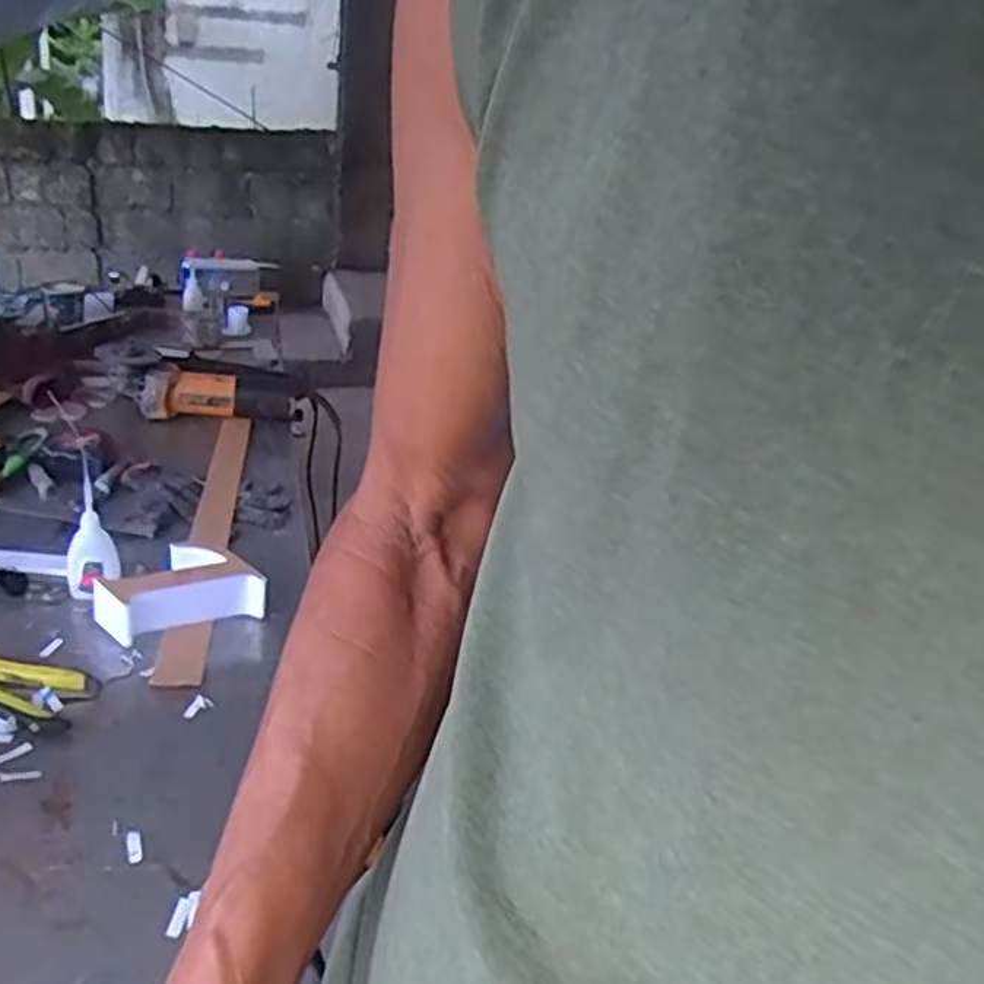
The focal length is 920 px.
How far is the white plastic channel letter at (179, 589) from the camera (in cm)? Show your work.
Opposite edges: (93, 614), (266, 579)
Physical size ≈ 15.6 cm
Size in pixels = √((266 - 93)² + (614 - 579)²) = 177 px
Distance = focal length · physical size / size in pixels = 920 · 15.6 / 177 = 81.1 cm
